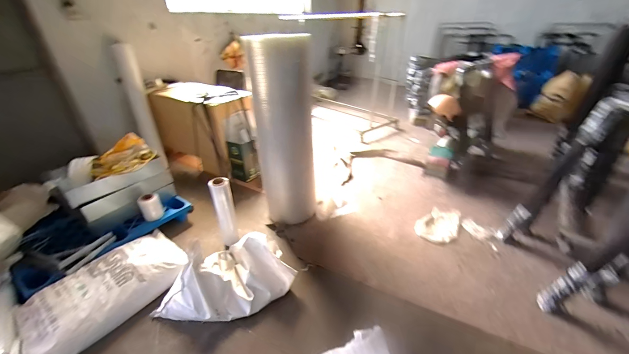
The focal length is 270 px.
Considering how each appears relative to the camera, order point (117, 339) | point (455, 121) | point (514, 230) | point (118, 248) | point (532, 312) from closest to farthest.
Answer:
point (117, 339)
point (532, 312)
point (118, 248)
point (514, 230)
point (455, 121)

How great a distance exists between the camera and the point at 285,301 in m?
1.48

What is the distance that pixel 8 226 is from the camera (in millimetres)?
1324

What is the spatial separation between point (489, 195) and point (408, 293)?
1.27 meters

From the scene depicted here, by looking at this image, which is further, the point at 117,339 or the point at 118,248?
the point at 118,248

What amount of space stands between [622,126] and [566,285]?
1052 millimetres

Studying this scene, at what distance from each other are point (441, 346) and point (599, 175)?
63.71 inches

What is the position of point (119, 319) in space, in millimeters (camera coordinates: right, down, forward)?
(-1032, 755, 1405)

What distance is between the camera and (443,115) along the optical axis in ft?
7.07

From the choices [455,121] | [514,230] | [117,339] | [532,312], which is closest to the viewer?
[117,339]

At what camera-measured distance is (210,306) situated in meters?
1.37

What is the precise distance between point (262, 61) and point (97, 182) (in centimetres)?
127.8

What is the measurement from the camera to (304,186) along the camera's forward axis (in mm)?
2015

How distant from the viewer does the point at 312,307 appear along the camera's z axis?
4.878 ft

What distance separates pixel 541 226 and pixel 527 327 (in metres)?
0.81

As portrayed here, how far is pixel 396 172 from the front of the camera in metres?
2.58

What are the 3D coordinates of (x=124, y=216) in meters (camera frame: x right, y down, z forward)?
(-1.313, 0.271, 1.834)

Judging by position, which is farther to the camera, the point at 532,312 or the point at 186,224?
the point at 186,224

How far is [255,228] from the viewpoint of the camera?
2.02 m

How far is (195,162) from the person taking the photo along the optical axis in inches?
99.44

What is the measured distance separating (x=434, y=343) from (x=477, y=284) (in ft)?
1.55

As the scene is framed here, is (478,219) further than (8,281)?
Yes

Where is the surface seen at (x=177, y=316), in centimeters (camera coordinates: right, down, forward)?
(-71.1, 72.3, 137.6)
